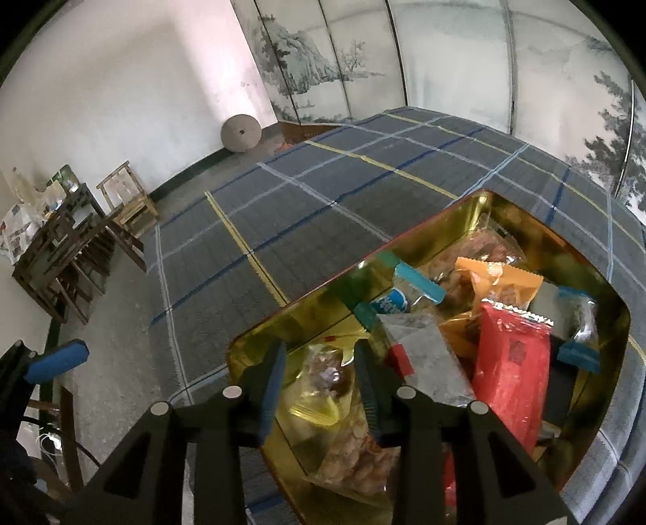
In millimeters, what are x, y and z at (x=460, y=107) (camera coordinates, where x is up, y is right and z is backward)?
(705, 585, -709)

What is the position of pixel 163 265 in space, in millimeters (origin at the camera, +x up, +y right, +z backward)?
(18, -207, -285)

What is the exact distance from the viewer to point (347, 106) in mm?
1244

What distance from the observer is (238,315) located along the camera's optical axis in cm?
20.5

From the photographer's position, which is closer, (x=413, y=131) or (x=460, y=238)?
(x=460, y=238)

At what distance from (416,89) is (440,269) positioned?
3.596 ft

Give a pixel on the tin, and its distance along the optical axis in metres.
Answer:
(477, 206), 0.173 metres

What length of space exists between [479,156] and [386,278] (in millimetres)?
305

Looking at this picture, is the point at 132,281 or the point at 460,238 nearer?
the point at 460,238

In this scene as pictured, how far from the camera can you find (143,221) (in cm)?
186.9

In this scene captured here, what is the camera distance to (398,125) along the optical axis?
0.422m

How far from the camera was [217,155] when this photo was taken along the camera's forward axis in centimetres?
244.2

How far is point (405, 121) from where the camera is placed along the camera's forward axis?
0.431 metres

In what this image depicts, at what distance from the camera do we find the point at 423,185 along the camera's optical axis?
0.874 feet

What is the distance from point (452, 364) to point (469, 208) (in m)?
0.133

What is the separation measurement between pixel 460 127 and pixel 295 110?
63.18 inches

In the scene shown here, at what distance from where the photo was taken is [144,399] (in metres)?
0.822

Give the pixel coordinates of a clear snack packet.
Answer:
(323, 374)

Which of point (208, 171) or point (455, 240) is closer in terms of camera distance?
point (455, 240)
